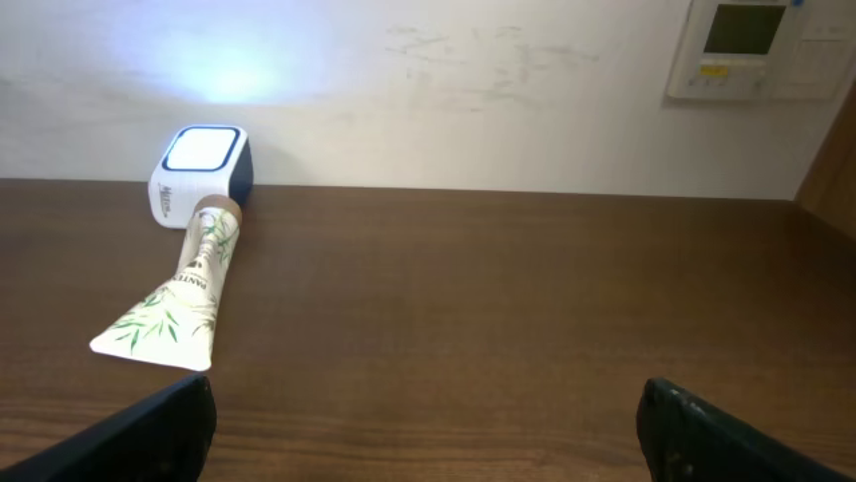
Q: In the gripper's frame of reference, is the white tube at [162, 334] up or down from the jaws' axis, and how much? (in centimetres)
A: 12.0 cm down.
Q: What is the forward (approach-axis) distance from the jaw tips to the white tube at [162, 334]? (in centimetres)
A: 18.1 cm.
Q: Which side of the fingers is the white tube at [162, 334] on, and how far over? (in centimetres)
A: 19.0 cm to the left.
